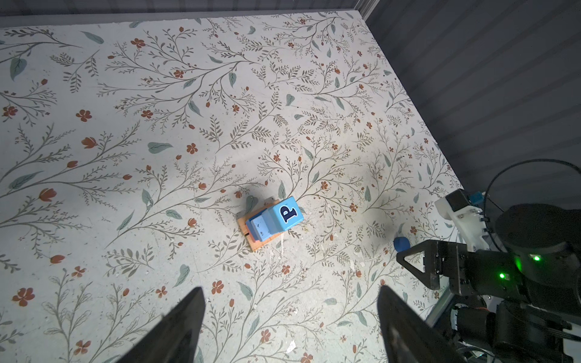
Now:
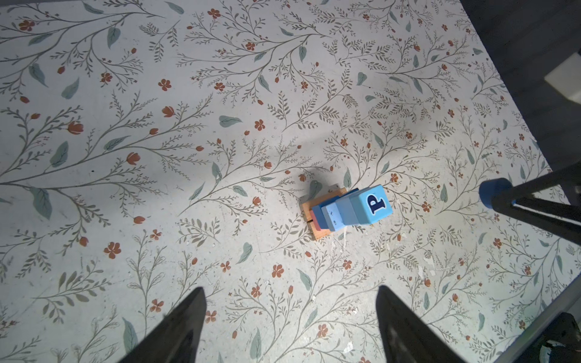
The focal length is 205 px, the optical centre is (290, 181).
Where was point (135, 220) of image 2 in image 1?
[52, 259]
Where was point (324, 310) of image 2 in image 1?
[266, 316]
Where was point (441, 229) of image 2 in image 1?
[367, 225]
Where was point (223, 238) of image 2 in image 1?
[157, 264]
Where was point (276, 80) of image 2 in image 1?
[207, 105]
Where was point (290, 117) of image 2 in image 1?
[223, 138]
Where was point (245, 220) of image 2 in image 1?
[181, 243]
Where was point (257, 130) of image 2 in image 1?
[190, 153]
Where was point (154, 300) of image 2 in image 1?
[79, 342]
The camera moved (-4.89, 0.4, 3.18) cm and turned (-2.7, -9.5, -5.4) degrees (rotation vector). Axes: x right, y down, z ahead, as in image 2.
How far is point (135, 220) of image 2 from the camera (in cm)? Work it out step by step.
Match in image 1: (52, 259)
Lens distortion: small
With the camera's turn undone = (52, 259) rotated by (2.7, 9.5, 5.4) degrees = (117, 220)
Parallax in x = 117 − 135 = -18 px
Pixels from centre = 117 − 290 = -173 px
Depth = (focal length × move right − pixels from centre × move ahead) ÷ parallax = (205 × (-4.89) − (-173) × 3.18) ÷ (-18) = (-1002.45 − (-550.14)) ÷ (-18) = -452.31 ÷ (-18) = 25.1 cm
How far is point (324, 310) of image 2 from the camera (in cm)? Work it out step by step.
Match in image 1: (266, 316)
Lens distortion: small, but non-square pixels can throw off triangulation
Estimated depth ≈ 28.3 cm
